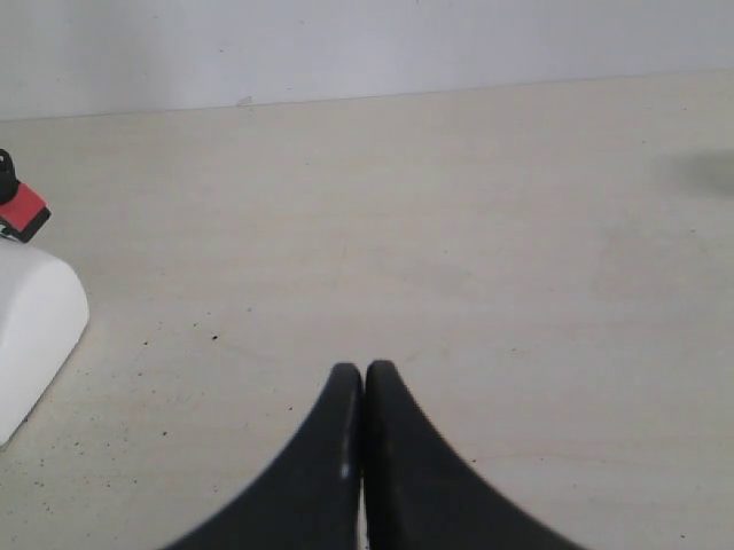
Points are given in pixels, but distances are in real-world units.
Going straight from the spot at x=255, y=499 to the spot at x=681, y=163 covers 513 millimeters.
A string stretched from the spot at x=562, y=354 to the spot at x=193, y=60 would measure 524 millimeters.
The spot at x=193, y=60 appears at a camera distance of 649 millimeters.
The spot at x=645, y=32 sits 587 millimeters from the camera.
